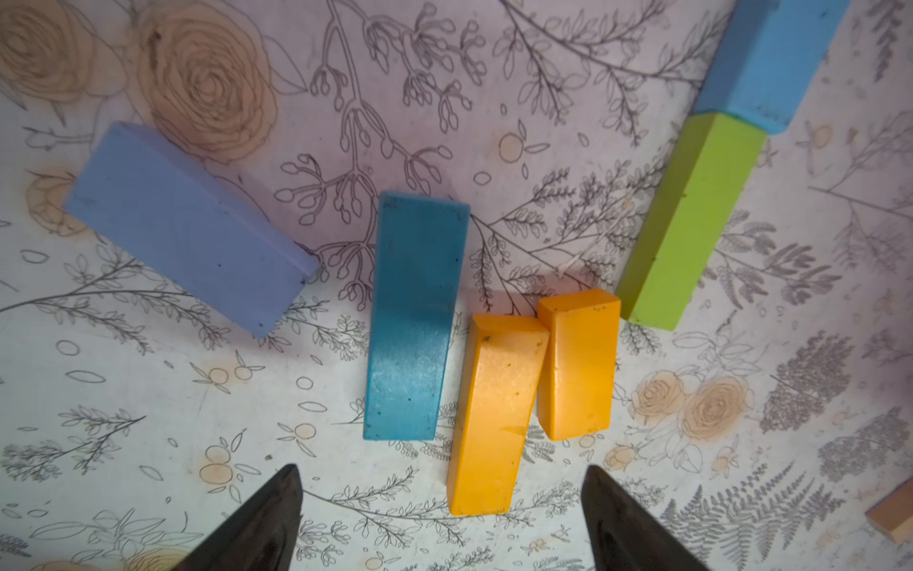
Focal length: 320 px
Does a 2 in opening suffice to grasp the long yellow block at column 509, row 341 across its width? Answer: yep
Estimate the actual length of the long yellow block at column 509, row 341. Use inches. Use a full sentence. Answer: The true length of the long yellow block at column 509, row 341, not its pixel size, is 3.5 in.
